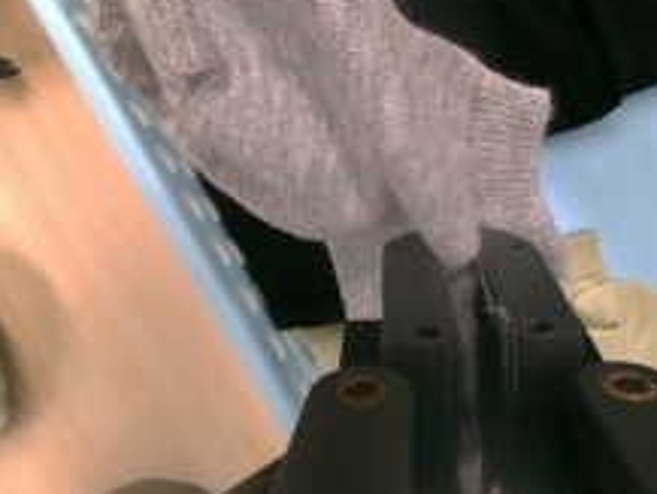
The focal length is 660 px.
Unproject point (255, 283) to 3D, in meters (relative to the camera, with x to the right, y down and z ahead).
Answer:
(-0.021, 0.011, 0.200)

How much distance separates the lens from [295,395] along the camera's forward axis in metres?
0.18

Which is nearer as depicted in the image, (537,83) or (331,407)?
(331,407)

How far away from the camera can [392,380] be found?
7.3cm

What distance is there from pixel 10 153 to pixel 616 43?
0.23 m

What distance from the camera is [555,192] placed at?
24.3 centimetres

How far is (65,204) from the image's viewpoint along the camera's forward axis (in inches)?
10.34

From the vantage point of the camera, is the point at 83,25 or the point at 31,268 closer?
the point at 83,25

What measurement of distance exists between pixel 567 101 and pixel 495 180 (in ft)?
0.37

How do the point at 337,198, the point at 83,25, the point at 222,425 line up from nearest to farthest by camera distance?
the point at 337,198 < the point at 83,25 < the point at 222,425

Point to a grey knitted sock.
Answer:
(316, 95)

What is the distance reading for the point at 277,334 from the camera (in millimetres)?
193

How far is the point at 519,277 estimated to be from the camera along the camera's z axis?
9.1 centimetres

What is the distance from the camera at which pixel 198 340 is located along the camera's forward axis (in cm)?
25.6

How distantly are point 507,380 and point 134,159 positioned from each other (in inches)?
4.87

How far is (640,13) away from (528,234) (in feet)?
0.47

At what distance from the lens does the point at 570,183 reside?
0.797 ft

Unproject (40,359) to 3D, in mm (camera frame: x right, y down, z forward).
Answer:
(-108, 43, 261)
